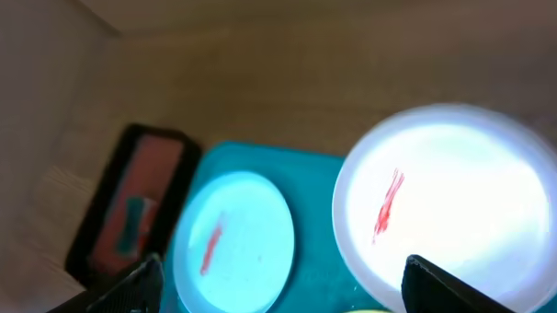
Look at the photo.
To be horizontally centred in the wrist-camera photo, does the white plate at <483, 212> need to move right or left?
Left.

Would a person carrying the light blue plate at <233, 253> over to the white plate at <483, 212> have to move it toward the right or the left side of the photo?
Right.

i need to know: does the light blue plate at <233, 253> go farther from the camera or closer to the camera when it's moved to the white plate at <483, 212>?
Closer.

